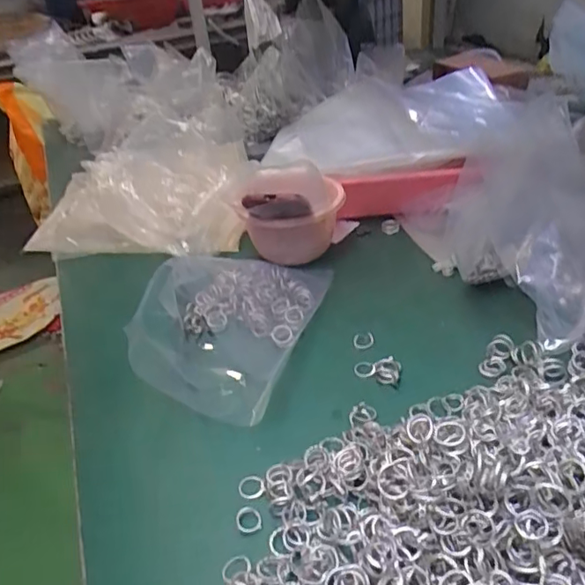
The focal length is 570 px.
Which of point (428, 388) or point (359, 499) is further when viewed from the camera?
point (428, 388)

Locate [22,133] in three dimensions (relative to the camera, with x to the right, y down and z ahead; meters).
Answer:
(-0.736, -0.433, 1.546)

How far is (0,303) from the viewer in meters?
1.92

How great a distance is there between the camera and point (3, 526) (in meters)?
1.34

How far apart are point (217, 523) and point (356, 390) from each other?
7.29 inches

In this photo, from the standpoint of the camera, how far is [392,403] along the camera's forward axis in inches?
21.18

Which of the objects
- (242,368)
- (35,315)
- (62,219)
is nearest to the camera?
(242,368)

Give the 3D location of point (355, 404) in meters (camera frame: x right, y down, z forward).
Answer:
(0.060, 0.107, 0.541)

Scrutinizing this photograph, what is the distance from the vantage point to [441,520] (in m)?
0.38

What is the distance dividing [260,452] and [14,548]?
111.6cm

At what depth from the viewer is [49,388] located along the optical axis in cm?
162.0

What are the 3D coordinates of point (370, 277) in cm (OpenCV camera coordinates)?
(10.1, -2.0, 73.5)

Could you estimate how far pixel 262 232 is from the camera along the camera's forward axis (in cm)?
70.0

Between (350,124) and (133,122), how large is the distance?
0.48 metres

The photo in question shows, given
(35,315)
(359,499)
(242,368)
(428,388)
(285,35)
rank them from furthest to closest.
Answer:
1. (35,315)
2. (285,35)
3. (242,368)
4. (428,388)
5. (359,499)

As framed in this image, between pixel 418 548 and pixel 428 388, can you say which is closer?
pixel 418 548

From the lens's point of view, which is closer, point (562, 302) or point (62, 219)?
point (562, 302)

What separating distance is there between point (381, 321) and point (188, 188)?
333 millimetres

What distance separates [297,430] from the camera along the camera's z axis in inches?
20.41

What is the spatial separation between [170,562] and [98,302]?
1.298ft

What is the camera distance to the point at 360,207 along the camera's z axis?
0.82m

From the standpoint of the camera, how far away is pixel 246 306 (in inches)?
26.20

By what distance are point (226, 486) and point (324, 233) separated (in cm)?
36.0
